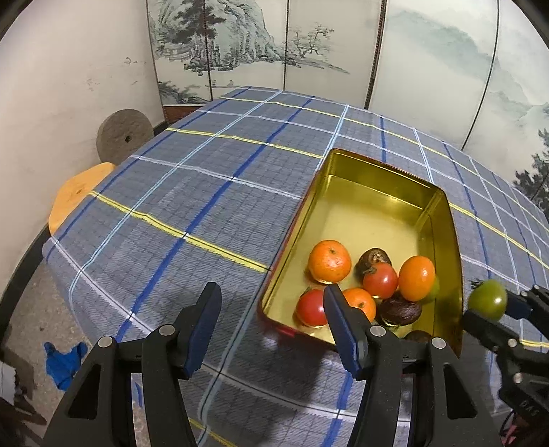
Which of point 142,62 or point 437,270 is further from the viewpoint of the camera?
point 142,62

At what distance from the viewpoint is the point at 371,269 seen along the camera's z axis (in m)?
0.177

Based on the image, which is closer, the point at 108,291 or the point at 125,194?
the point at 108,291

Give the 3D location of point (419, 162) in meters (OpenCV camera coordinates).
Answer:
(0.298, -0.126, 0.370)

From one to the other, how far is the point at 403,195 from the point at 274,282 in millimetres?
230

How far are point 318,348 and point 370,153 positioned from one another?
34.6cm

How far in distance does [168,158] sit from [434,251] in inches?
16.93

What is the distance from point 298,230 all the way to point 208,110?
16.90 inches

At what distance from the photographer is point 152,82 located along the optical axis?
122.6cm

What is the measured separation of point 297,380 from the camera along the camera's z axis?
5.67 inches

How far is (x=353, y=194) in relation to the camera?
0.286 metres

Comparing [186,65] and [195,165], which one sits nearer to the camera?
[195,165]

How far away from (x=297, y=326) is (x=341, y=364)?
0.053 meters

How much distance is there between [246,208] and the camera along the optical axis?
10.42 inches

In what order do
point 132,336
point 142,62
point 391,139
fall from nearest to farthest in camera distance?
point 132,336 < point 391,139 < point 142,62

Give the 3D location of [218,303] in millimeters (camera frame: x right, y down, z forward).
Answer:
(-29, 42, 107)

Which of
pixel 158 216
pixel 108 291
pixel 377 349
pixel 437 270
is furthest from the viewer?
pixel 158 216

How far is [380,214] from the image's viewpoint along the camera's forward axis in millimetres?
265

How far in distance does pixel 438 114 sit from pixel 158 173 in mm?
1021

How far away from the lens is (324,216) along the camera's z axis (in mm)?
258

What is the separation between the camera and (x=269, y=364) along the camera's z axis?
15.3 cm

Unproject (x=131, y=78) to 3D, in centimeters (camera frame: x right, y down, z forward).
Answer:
(-100.2, -103.5, 106.0)

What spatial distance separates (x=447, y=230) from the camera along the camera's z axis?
20.7 centimetres
